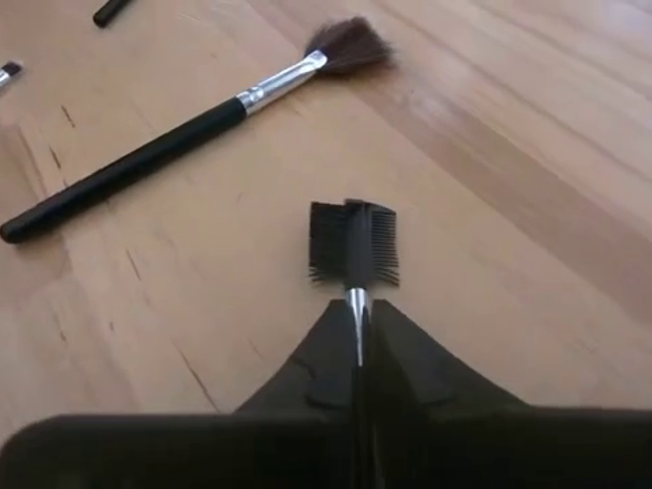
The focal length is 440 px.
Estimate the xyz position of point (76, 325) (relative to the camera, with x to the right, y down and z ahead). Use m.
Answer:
(-0.047, 0.015, 0.082)

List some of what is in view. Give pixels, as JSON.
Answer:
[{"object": "small black comb-and-bristle brow brush", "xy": [352, 245]}]

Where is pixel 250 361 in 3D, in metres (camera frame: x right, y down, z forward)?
(-0.014, 0.021, 0.080)

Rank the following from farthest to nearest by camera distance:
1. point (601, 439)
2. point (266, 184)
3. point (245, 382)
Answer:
1. point (266, 184)
2. point (245, 382)
3. point (601, 439)

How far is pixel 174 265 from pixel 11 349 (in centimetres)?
3.3

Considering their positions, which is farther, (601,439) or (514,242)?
(514,242)

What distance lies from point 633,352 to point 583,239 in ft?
0.09

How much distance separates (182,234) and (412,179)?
0.05 m

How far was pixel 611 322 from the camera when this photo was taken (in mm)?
92

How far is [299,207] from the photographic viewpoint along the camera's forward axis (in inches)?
3.91

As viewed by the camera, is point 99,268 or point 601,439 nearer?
point 601,439

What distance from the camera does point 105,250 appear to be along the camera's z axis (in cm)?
9.3

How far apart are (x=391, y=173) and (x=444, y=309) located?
0.119 feet

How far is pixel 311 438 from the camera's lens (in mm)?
34

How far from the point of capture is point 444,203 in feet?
0.33

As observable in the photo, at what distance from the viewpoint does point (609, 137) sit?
0.394 ft

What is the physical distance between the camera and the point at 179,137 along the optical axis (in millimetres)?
108

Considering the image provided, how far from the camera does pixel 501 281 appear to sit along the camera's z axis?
0.301 ft
